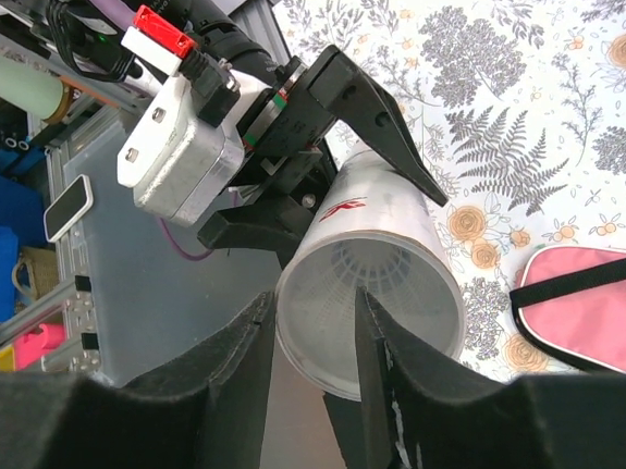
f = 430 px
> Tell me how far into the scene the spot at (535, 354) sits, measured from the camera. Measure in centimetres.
41.4 centimetres
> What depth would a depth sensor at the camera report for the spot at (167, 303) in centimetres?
66.9 centimetres
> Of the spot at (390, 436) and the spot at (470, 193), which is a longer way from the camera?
The spot at (470, 193)
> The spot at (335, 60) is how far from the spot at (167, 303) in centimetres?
57.0 centimetres
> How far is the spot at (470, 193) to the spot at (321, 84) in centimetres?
33.7 centimetres
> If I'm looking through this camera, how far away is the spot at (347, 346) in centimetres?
16.8 centimetres
